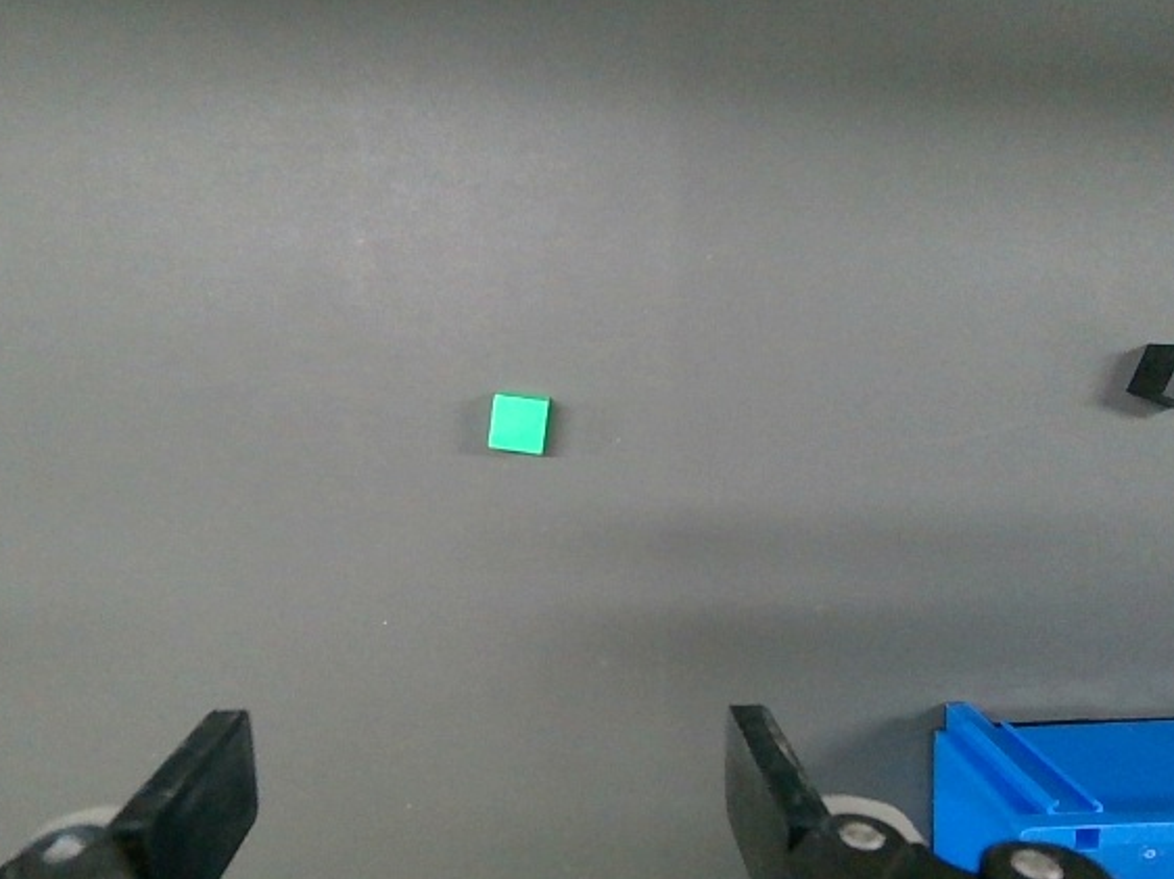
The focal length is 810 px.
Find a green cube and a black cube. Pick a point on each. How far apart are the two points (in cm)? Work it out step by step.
Green cube: at (521, 424), depth ≈ 52.8 cm
Black cube: at (1164, 376), depth ≈ 50.8 cm
Gap across the image ≈ 40.9 cm
Depth gap = 52.8 − 50.8 = 2.0 cm
Distance = √(gap across the image² + depth gap²) = √(40.9² + 2.0²) = 40.9 cm
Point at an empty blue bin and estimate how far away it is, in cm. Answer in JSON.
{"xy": [1070, 771], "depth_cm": 51.1}
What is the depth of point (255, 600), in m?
0.582
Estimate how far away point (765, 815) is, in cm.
12.2
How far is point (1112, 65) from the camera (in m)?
0.512
